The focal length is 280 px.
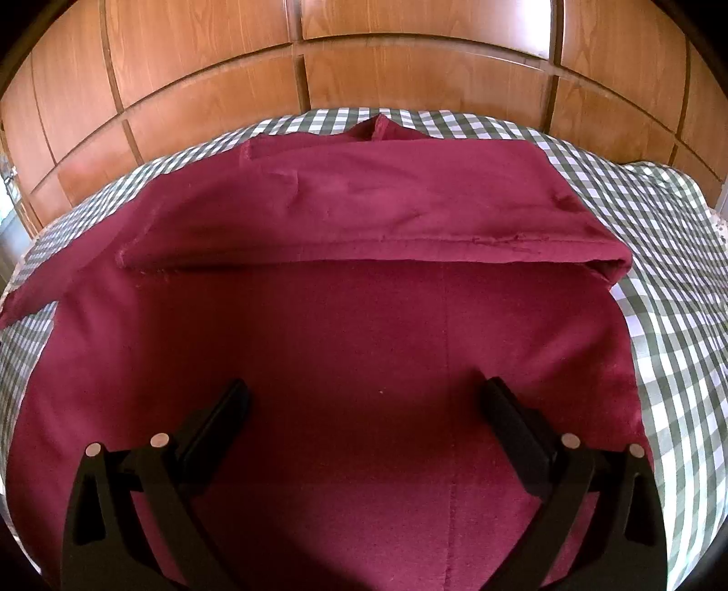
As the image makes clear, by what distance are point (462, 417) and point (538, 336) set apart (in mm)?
56

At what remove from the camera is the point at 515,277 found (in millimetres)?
135

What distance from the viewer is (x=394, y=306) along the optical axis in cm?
13.1

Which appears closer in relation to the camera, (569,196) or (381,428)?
(381,428)

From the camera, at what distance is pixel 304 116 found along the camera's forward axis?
32.7cm

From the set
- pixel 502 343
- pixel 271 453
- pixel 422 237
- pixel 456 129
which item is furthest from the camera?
pixel 456 129

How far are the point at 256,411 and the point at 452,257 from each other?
11.8 centimetres

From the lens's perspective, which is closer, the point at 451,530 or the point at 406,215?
the point at 451,530

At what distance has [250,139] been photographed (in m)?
0.27

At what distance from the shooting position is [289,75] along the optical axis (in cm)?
31.7

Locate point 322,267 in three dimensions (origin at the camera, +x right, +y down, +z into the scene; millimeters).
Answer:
(-21, -20, 145)

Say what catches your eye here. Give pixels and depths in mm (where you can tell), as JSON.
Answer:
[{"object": "wooden panelled wall", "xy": [364, 59]}, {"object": "green-and-white checked cloth", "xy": [674, 291]}, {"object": "band", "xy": [364, 214]}, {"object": "dark red garment", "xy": [364, 346], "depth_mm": 121}]

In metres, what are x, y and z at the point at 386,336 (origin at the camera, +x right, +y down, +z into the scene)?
(0.010, 0.013, 0.123)

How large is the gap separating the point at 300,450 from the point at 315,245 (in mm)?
103

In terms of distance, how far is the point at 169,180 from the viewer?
239 millimetres

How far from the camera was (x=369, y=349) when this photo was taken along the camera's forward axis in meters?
0.12

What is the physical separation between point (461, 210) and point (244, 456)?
16.9cm

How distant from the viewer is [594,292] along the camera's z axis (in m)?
0.13
